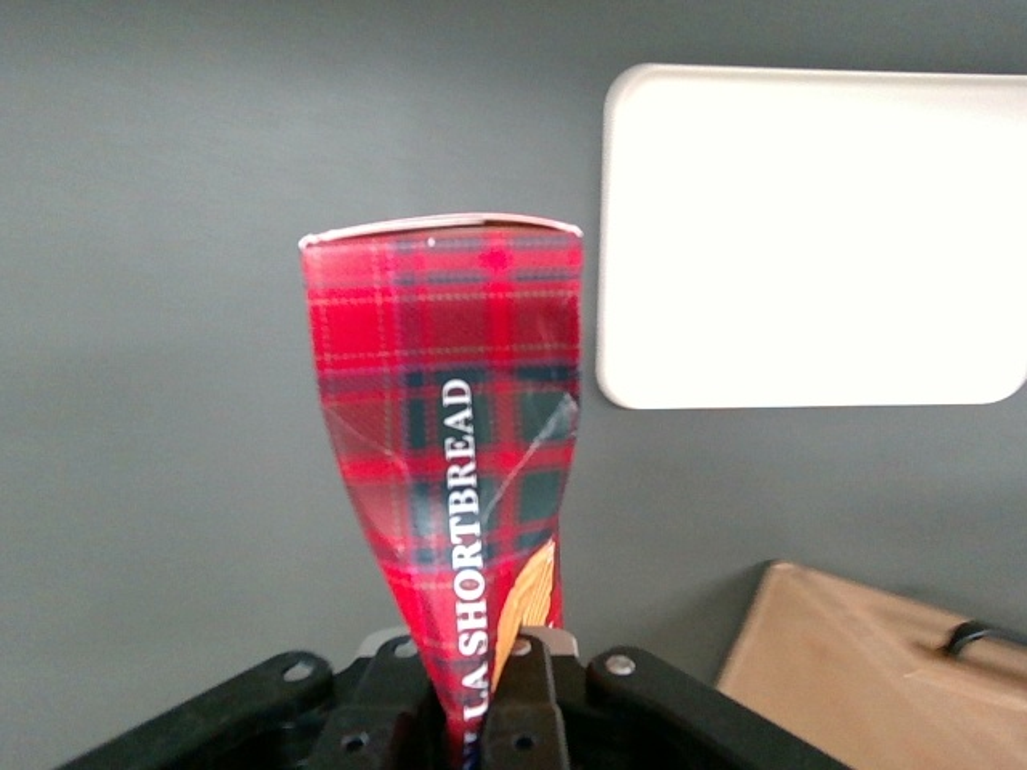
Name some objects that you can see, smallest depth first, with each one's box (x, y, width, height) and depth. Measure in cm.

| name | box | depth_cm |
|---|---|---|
| wooden box | [717, 563, 310, 207] | 43.4 |
| white rectangular tray | [597, 64, 430, 343] | 51.2 |

